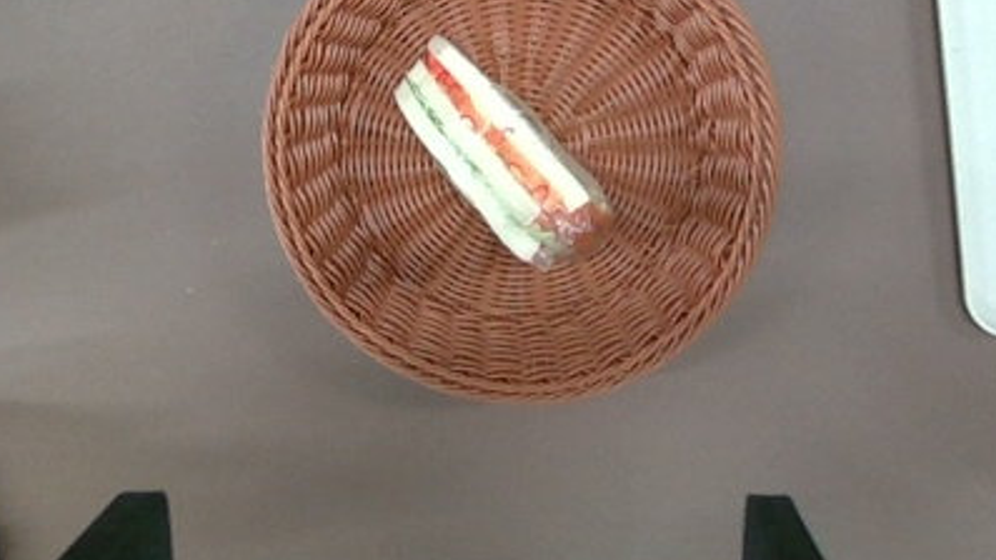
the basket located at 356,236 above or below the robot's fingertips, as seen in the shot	Above.
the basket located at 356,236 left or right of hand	Left.
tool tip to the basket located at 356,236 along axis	16.8 in.
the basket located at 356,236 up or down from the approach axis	Down.
